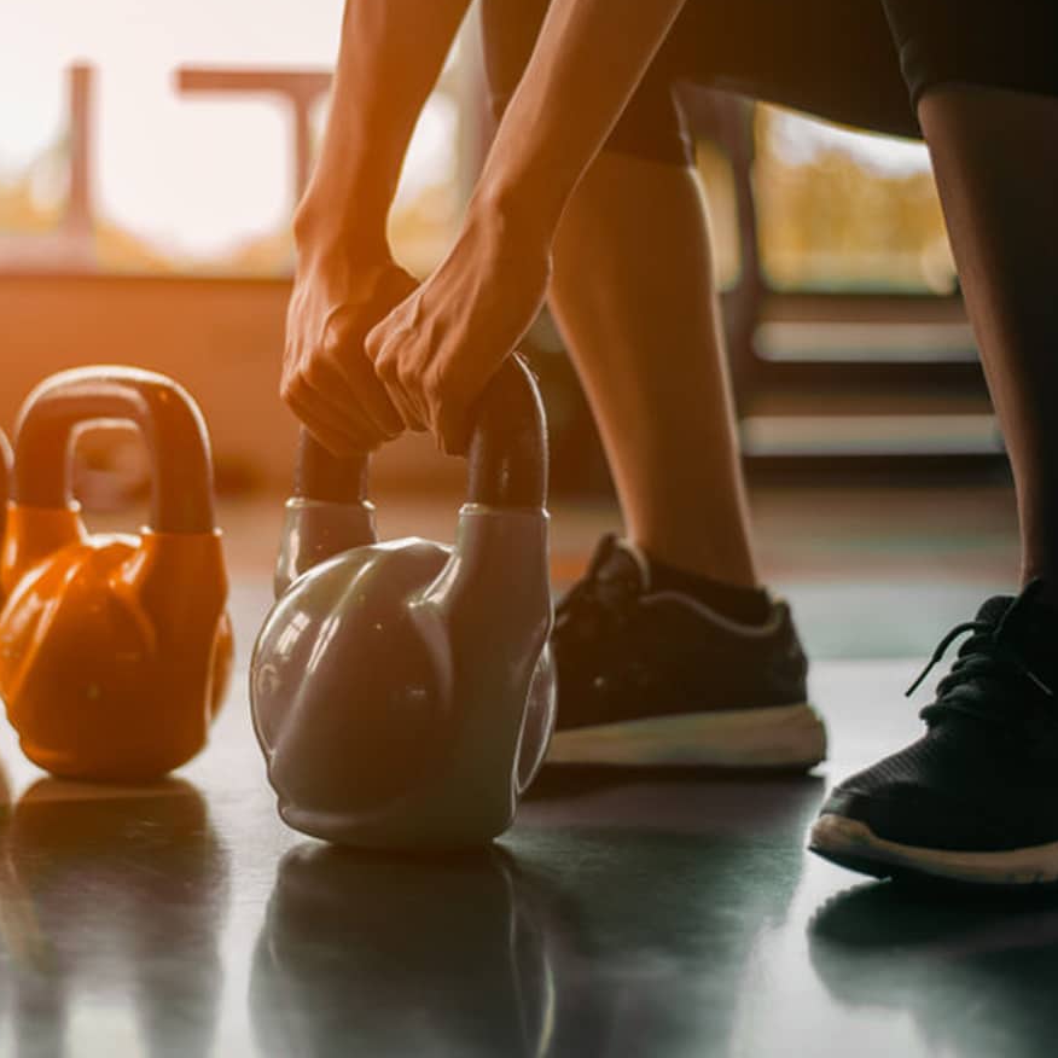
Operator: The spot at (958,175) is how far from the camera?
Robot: 1.39 m
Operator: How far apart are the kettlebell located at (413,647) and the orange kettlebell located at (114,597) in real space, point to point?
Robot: 0.27 m
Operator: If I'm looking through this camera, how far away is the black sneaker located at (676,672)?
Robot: 1.64 m
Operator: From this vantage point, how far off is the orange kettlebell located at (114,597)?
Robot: 1.57 m
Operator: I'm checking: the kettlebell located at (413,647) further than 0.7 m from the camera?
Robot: Yes
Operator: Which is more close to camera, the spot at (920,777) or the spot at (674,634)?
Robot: The spot at (920,777)
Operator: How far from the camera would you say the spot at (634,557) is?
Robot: 1.66 m
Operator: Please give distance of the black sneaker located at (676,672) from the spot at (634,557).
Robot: 0.07 m
